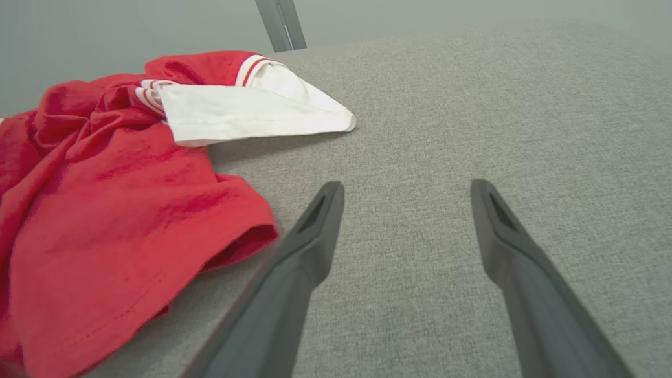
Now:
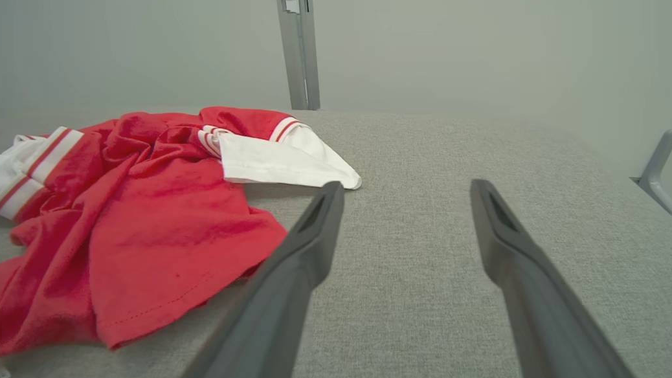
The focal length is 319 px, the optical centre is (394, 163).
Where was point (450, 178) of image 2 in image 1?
[469, 98]
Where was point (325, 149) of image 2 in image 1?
[306, 88]
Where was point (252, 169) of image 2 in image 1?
[209, 126]
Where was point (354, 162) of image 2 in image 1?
[345, 98]
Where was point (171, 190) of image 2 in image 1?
[116, 169]
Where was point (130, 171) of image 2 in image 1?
[67, 155]
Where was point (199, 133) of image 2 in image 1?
[136, 91]
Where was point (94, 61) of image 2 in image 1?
[56, 44]
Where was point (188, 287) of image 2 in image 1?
[139, 293]
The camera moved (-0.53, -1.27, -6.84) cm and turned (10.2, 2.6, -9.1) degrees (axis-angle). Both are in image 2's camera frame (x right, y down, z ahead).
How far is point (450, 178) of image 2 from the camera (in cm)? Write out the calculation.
In image 1: (469, 98)
Lens distortion: small
With the camera's turn undone = (469, 98) rotated by (-10.2, -2.6, 9.1) degrees = (457, 167)
Shift in y = 167 − 178 = -11 px
Pixels from centre = 167 − 163 = 4 px
Depth = (focal length × move down − pixels from centre × move ahead) / shift = (319 × (-1.27) − 4 × (-6.84)) / (-11) = (-405.13 − (-27.36)) / (-11) = -377.77 / (-11) = 34.3 cm
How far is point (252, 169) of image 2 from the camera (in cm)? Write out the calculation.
In image 1: (209, 126)
Lens distortion: small
With the camera's turn undone = (209, 126) rotated by (-10.2, -2.6, 9.1) degrees = (196, 152)
Shift in x = 196 − 252 = -56 px
Pixels from centre = 196 − 394 = -198 px
Depth = (focal length × move right − pixels from centre × move ahead) / shift = (319 × (-0.53) − (-198) × (-6.84)) / (-56) = (-169.07 − 1354.32) / (-56) = -1523.39 / (-56) = 27.2 cm
